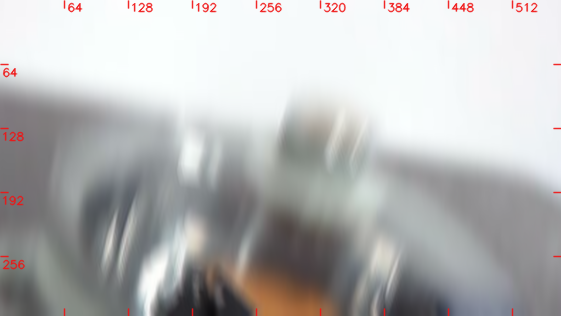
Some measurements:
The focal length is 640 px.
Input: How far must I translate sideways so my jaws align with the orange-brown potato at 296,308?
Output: Right by 0.051 meters
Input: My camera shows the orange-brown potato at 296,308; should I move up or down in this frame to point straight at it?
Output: Down
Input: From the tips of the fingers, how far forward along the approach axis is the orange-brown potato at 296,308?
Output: 0.199 meters
